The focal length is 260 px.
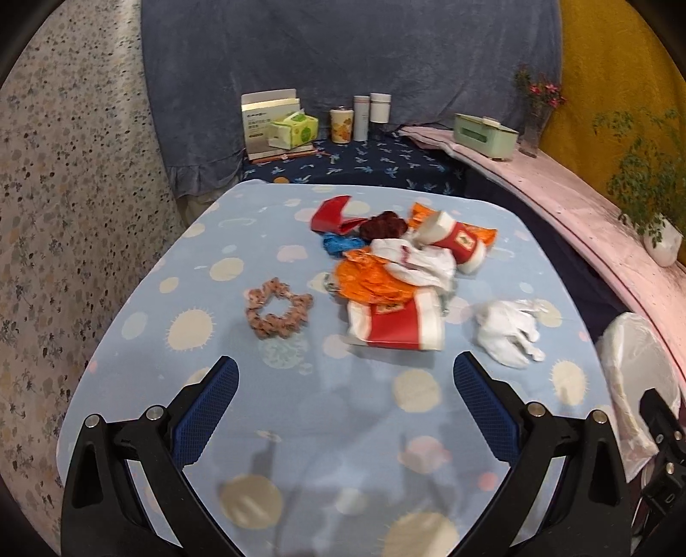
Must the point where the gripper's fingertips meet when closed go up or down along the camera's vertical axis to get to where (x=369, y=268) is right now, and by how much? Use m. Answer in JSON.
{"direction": "up", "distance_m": 0.045}

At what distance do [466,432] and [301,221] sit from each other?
382mm

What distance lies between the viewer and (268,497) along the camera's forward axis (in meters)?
0.147

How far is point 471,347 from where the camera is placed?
0.832ft

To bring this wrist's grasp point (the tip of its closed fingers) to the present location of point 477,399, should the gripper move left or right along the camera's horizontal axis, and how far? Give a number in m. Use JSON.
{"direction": "right", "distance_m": 0.051}

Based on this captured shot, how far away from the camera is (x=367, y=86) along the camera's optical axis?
82.7 centimetres

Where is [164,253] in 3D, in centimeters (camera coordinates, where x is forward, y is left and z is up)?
(66.9, 54.9, 7.7)

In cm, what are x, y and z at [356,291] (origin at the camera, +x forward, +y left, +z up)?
(26.2, -1.2, -1.4)

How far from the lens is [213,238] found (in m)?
0.409

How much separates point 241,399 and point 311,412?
0.219ft

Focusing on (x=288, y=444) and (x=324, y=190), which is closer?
(x=288, y=444)

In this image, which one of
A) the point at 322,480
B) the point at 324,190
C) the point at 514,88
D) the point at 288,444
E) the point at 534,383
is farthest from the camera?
the point at 514,88

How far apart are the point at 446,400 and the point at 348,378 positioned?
3.73 inches

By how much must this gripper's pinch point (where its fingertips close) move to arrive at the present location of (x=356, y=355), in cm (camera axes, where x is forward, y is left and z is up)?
(12.2, -1.3, -4.1)

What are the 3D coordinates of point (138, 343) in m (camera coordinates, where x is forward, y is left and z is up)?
(0.245, 0.253, -0.080)

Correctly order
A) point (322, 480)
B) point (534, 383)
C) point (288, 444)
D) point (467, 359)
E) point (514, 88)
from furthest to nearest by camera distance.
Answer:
point (514, 88), point (534, 383), point (288, 444), point (322, 480), point (467, 359)

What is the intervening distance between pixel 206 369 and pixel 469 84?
131.9cm

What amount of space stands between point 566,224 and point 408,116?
80.5cm

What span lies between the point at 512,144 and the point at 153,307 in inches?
39.45

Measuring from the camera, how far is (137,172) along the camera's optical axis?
517 millimetres

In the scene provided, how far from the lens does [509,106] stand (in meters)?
0.892

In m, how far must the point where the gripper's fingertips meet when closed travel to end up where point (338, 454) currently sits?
0.119

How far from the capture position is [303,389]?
0.224 metres

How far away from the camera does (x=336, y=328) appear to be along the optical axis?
275 millimetres

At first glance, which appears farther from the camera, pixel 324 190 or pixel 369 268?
pixel 324 190

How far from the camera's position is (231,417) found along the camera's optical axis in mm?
197
